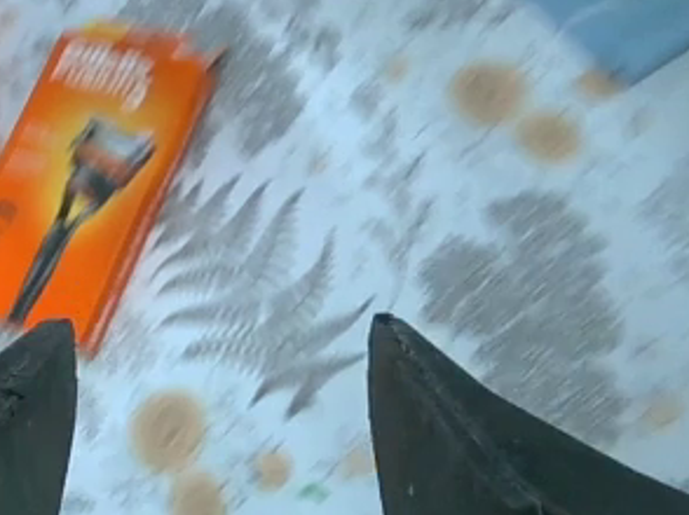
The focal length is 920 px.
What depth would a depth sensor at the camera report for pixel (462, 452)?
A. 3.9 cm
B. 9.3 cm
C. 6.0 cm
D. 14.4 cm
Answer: B
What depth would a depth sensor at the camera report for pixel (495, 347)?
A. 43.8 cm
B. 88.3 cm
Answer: A
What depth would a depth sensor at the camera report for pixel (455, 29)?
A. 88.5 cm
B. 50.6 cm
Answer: B
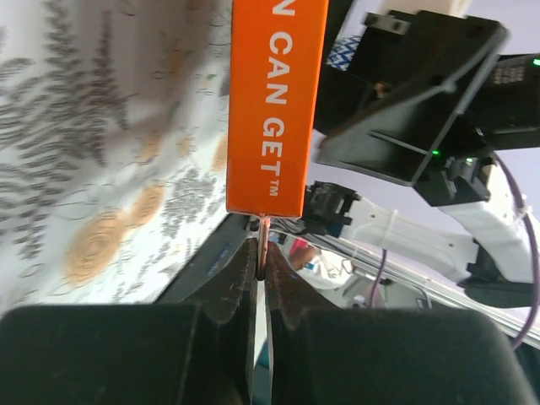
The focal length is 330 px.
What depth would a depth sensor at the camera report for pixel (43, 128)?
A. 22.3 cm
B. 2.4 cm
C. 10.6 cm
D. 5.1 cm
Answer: C
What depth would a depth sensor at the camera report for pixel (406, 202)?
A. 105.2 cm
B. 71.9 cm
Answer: B
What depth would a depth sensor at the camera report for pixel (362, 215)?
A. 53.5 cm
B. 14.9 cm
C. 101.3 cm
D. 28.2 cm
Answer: A
